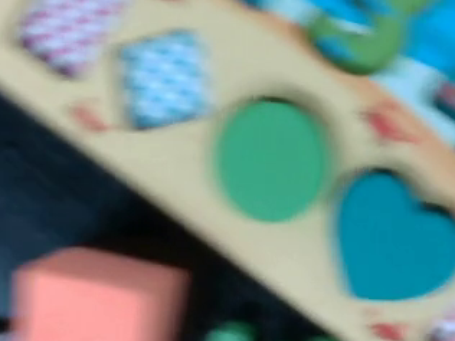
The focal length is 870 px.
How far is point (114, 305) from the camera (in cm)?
24.9
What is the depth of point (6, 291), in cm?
28.8
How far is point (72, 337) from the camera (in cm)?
25.4
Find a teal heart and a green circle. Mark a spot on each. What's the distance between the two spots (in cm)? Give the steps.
Teal heart: at (401, 245), depth ≈ 24.2 cm
Green circle: at (272, 147), depth ≈ 24.8 cm
Difference in the image plane ≈ 4.4 cm
Depth difference = 24.8 - 24.2 = 0.6 cm
Distance = sqrt(difference in the image plane^2 + depth difference^2) = sqrt(4.4^2 + 0.6^2) = 4.4 cm
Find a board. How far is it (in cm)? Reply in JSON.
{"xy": [369, 97], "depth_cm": 24.5}
